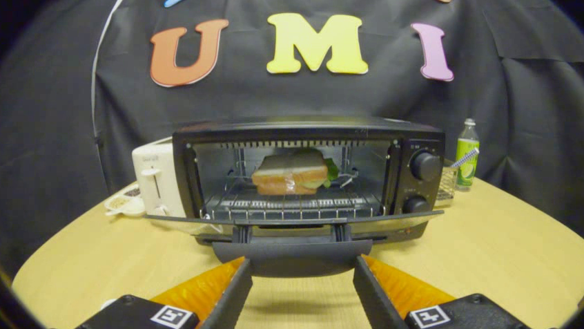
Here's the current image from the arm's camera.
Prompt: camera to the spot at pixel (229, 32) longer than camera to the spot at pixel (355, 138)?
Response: Yes

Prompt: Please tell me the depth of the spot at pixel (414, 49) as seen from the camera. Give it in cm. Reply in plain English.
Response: From the lens, the spot at pixel (414, 49) is about 69.3 centimetres away.

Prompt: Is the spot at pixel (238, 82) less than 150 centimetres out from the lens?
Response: Yes

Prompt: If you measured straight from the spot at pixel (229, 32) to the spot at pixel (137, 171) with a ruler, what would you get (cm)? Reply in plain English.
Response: A string stretched from the spot at pixel (229, 32) to the spot at pixel (137, 171) would measure 68.9 centimetres.

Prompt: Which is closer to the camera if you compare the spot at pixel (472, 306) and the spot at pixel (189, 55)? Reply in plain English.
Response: Comparing the spot at pixel (472, 306) with the spot at pixel (189, 55), the nearer to the camera is the spot at pixel (472, 306).

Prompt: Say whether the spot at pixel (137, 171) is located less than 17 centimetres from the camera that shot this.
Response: No

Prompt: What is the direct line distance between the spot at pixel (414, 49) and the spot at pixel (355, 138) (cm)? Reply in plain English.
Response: Between the spot at pixel (414, 49) and the spot at pixel (355, 138), the distance is 79.5 centimetres.

